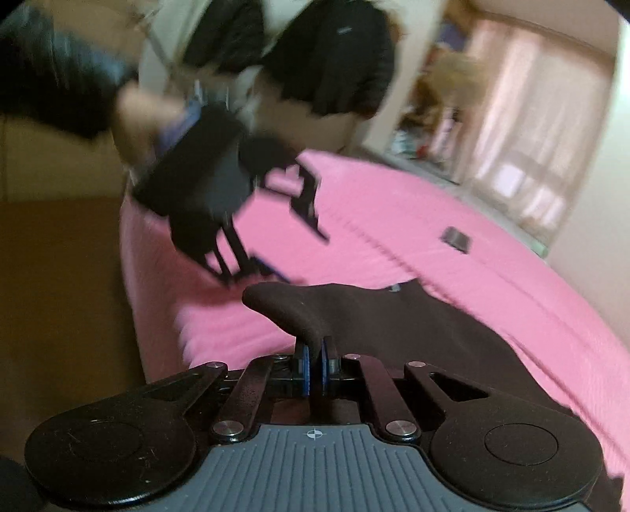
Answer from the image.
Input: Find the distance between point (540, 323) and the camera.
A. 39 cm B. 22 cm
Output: A.
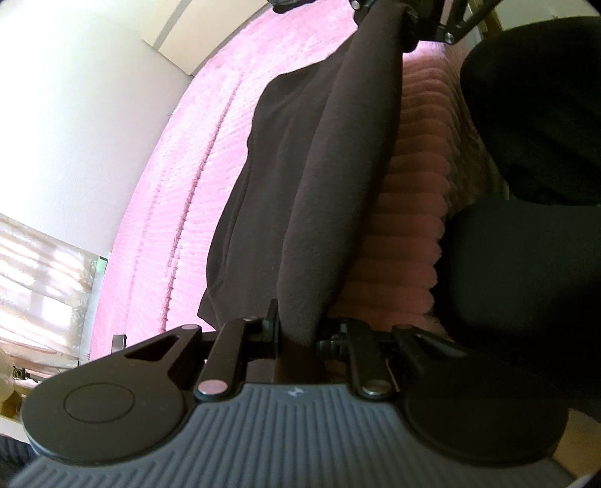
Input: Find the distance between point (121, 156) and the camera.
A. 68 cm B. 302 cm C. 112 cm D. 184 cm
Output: C.
